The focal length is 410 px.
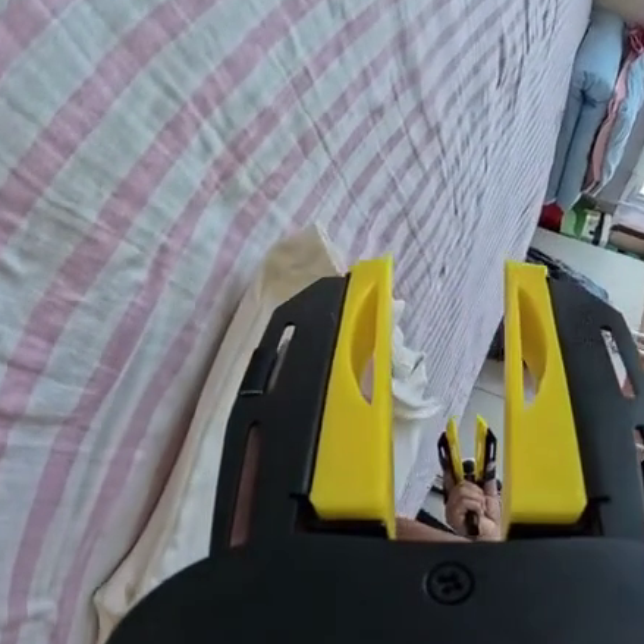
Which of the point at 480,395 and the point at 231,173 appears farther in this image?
the point at 480,395

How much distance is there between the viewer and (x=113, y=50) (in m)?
0.139

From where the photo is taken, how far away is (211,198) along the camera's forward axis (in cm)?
22.9

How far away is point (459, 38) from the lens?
0.367 meters

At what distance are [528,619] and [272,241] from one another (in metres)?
0.273

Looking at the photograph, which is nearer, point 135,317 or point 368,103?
point 135,317

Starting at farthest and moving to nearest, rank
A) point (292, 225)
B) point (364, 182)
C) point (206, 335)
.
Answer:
point (364, 182)
point (292, 225)
point (206, 335)

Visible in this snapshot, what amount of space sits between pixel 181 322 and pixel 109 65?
0.146 meters

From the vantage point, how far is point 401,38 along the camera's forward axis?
29.1 centimetres

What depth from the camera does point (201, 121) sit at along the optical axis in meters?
0.195

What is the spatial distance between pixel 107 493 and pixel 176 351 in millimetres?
102

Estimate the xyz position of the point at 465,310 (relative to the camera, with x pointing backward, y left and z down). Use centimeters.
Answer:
(-93.0, -33.6, -2.4)

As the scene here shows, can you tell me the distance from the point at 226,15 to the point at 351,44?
0.117m

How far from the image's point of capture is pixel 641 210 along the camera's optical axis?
7.704 ft

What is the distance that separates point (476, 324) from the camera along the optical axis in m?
1.147

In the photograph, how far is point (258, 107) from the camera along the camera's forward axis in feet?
0.726

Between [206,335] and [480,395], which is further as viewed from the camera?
[480,395]

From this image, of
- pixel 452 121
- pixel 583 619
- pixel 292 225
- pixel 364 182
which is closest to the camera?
pixel 583 619

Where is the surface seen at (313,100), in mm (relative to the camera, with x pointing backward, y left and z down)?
(-254, 12, -147)

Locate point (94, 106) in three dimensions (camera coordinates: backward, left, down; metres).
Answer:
(-0.146, 0.099, -0.082)

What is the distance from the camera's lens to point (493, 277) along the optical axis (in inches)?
43.89

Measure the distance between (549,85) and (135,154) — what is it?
1.087 metres

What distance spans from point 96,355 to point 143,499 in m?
0.121
